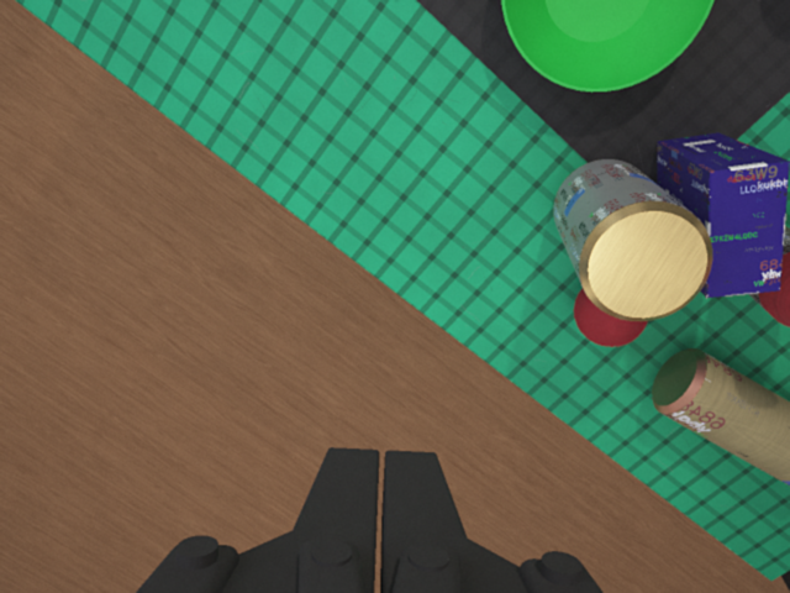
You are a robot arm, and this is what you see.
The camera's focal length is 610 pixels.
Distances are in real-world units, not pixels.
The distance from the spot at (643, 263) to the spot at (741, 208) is 61 millimetres.
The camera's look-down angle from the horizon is 66 deg.
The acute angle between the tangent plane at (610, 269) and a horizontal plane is 0 deg.
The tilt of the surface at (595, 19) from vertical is 90 deg.
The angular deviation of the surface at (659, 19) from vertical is 46 deg.
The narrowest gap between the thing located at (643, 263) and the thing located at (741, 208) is 4 millimetres.
